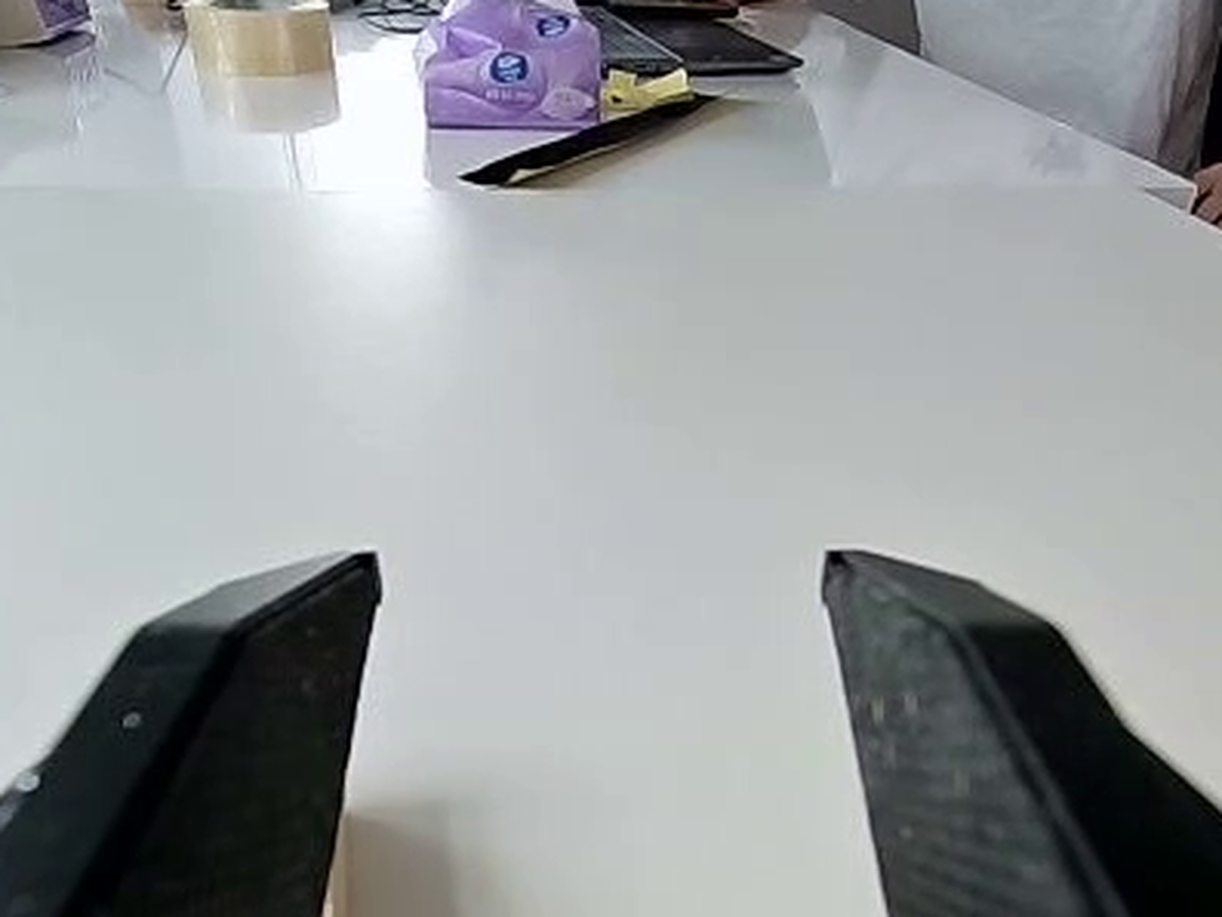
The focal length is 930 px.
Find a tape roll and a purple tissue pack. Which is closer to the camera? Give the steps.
Tape roll: pixel (238, 35), depth ≈ 71.0 cm
Purple tissue pack: pixel (512, 60), depth ≈ 58.5 cm
Compare the depths: 58.5 < 71.0
Closer: purple tissue pack
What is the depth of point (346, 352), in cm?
33.8
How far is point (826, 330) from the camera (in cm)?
36.2
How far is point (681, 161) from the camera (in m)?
0.56
